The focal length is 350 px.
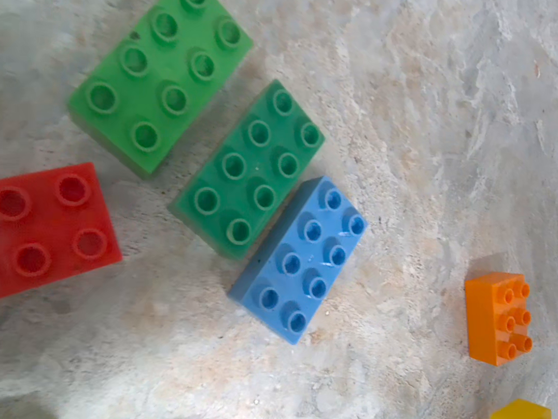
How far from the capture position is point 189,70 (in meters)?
0.126

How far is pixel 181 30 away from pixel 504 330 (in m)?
0.220

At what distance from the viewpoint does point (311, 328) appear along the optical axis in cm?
16.0

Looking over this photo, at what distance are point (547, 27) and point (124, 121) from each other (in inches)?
11.38

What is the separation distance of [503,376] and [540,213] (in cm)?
11.0

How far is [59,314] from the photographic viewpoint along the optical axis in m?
0.120

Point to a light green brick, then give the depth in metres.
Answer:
[159,71], 0.122 metres

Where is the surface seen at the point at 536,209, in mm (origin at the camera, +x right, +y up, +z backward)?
(180, -1, -239)

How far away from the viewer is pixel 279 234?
14.3 centimetres

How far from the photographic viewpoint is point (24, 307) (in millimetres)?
116

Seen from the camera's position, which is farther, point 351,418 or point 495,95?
point 495,95

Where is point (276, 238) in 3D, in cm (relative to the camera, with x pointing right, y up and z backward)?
(-0.1, -1.2, -14.3)

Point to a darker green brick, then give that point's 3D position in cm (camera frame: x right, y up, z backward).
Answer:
(249,169), at (-1.1, 1.3, -13.4)

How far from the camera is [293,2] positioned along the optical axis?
16.7 centimetres

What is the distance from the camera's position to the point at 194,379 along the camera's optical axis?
5.38 inches

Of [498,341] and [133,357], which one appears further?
[498,341]

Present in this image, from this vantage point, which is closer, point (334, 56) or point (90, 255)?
point (90, 255)

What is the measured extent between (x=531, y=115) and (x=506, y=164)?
0.044 meters

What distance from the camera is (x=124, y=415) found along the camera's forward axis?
0.126 m

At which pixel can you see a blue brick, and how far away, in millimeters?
[300,258], 138 millimeters
